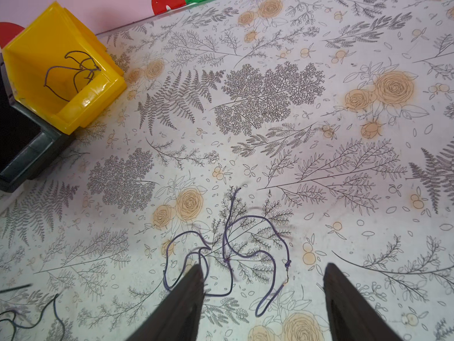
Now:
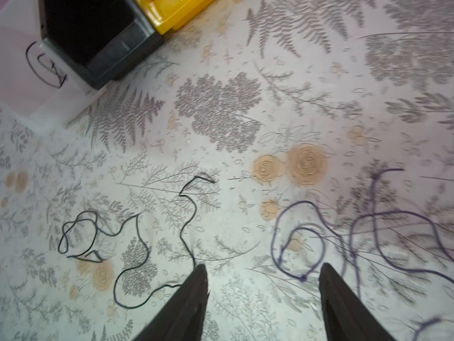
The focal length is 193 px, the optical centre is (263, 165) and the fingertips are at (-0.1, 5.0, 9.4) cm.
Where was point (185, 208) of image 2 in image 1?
[101, 272]
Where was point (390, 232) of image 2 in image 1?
[247, 234]
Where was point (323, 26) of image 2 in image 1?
[188, 105]
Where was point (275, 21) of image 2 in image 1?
[157, 107]
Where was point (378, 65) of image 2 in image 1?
[223, 124]
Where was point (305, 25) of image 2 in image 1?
[177, 107]
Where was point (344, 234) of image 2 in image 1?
[219, 247]
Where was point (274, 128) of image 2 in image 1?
[164, 183]
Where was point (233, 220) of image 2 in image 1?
[141, 267]
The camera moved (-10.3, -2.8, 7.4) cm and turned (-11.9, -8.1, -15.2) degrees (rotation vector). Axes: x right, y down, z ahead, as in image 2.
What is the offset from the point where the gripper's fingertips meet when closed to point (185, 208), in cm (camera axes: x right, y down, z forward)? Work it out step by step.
Same point in image 1: (101, 272)
Lens distortion: small
Corrected for the turn = (101, 272) rotated by (11.9, 8.1, 15.2) degrees = (137, 183)
Disparity in x = 137 - 185 = -48 px
Pixels from centre = 137 - 263 = -126 px
Depth = (focal length * move right - pixels from centre * move ahead) / disparity = (193 * (-10.3) - (-126) * 7.4) / (-48) = (-1987.9 - (-932.4)) / (-48) = -1055.5 / (-48) = 22.0 cm
Right of the camera ~ -8.9 cm
Down from the camera ~ 4.5 cm
From the fingertips = (right, down, depth) - fingertips = (-8.9, 4.5, 22.0) - (-0.1, 5.0, 9.4) = (-8.8, -0.5, 12.6) cm
If I closed now, would that point be between the fingertips? no
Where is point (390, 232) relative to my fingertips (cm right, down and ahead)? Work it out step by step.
Same point in image 1: (247, 234)
Lens distortion: small
Corrected for the turn = (247, 234) rotated by (11.9, 8.1, 15.2) degrees = (263, 189)
Disparity in x = 263 - 390 = -127 px
Pixels from centre = 263 - 263 = 0 px
Depth = (focal length * move right - pixels from centre * move ahead) / disparity = (193 * (-10.3) - 0 * 7.4) / (-127) = (-1987.9 - 0) / (-127) = -1987.9 / (-127) = 15.7 cm
Right of the camera ~ 10.3 cm
Down from the camera ~ 5.1 cm
From the fingertips = (right, down, depth) - fingertips = (10.3, 5.1, 15.7) - (-0.1, 5.0, 9.4) = (10.4, 0.1, 6.3) cm
If I closed now, would that point be between the fingertips? no
